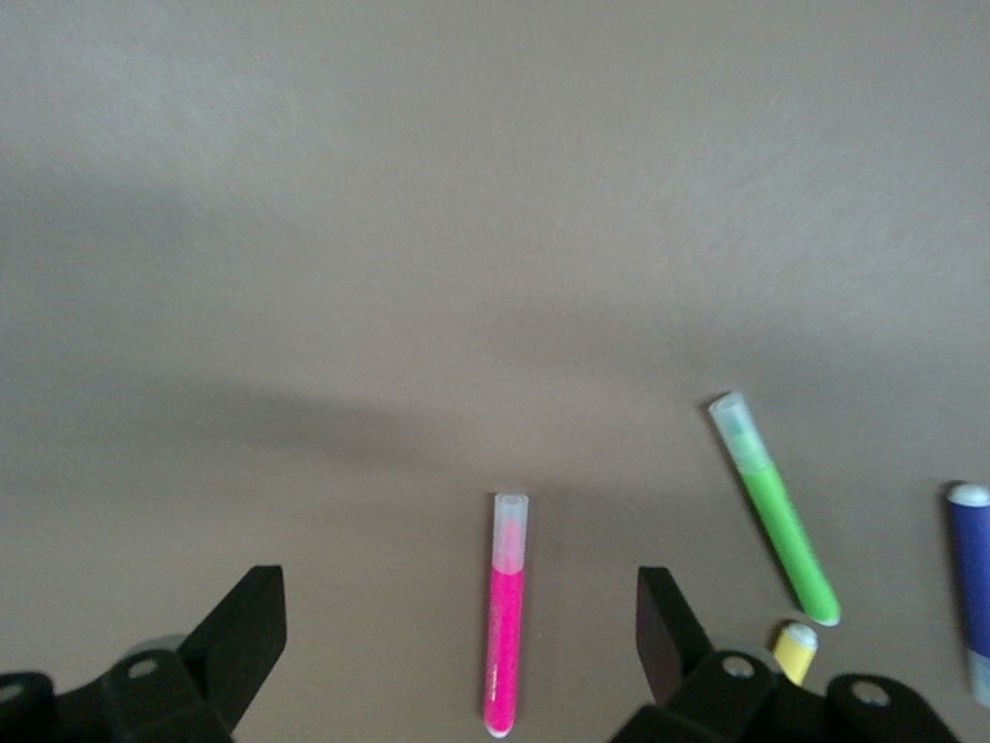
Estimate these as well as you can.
<question>Which way does the green marker at (744, 441) slide in the picture if it's pulled away from the blue marker at (967, 499), left or right? Answer in JSON.</question>
<answer>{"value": "left"}</answer>
<question>If the pink marker at (511, 506) is dragged toward the green marker at (744, 441), which side of the pink marker at (511, 506) leads, right or left? Answer in JSON.</question>
<answer>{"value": "right"}</answer>
<question>To close the horizontal gap between the blue marker at (967, 499) and the gripper by moving only the gripper, should it be shifted right or left? Answer in JSON.</question>
<answer>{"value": "right"}</answer>
